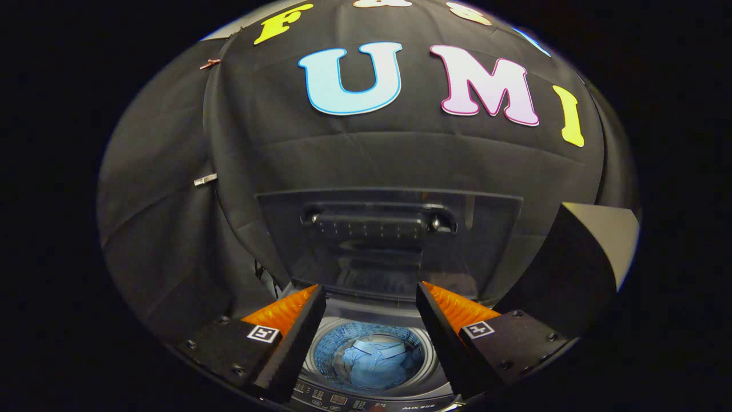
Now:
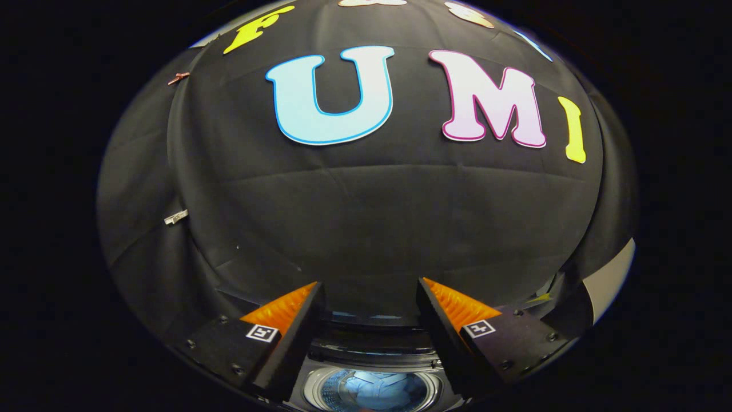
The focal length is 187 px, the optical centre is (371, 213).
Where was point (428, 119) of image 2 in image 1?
[430, 97]
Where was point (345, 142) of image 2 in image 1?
[363, 113]
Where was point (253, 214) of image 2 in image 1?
[280, 174]
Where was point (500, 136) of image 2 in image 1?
[492, 113]
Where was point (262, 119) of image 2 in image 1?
[295, 96]
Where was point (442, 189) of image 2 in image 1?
[443, 153]
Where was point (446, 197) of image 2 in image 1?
[447, 161]
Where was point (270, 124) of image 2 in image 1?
[302, 100]
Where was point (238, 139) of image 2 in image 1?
[273, 112]
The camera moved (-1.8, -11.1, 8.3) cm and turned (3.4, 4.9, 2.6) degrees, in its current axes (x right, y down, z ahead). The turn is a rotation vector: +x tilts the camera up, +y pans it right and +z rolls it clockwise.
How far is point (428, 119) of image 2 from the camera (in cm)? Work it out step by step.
Same point in image 1: (430, 97)
Lens distortion: too large to triangulate
Estimated depth ≈ 36.9 cm
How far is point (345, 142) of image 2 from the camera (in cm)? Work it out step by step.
Same point in image 1: (363, 113)
Lens distortion: too large to triangulate
Estimated depth ≈ 40.1 cm
